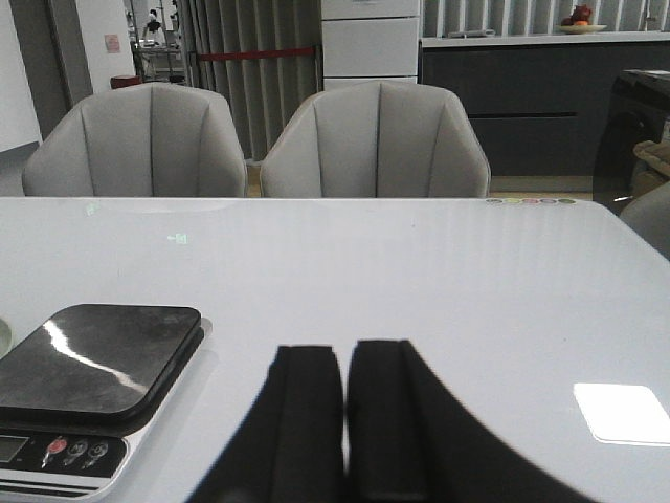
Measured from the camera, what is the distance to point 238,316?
0.530 m

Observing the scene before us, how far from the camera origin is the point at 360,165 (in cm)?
114.8

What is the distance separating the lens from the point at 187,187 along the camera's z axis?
3.859 feet

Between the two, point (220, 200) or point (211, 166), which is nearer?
point (220, 200)

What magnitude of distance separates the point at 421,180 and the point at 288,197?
28.7 cm

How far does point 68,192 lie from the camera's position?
1.142 m

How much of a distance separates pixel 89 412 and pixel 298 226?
17.87 inches

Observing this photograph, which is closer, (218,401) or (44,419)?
(44,419)

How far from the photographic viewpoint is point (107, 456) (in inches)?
12.91

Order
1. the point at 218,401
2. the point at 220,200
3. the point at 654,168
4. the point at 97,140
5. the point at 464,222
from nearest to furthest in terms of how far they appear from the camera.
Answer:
the point at 218,401 < the point at 464,222 < the point at 220,200 < the point at 97,140 < the point at 654,168

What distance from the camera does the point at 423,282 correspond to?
0.589m

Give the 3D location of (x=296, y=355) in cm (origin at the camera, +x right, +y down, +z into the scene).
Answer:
(-0.7, 2.4, 10.8)

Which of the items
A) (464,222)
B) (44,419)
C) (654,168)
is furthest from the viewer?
(654,168)

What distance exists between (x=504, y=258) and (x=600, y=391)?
0.828ft

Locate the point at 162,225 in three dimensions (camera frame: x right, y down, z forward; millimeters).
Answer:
(-260, -21, 794)

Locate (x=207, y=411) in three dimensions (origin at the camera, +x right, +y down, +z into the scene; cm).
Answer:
(-9.5, 13.1, 39.6)

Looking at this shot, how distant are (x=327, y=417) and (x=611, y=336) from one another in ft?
1.545

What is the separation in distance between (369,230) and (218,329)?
306mm

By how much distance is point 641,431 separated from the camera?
366mm

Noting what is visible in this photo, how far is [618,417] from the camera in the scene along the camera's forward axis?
0.379 meters

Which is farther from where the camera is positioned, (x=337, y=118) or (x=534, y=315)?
(x=337, y=118)

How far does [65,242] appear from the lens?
0.743 meters

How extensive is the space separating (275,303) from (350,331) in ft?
0.323
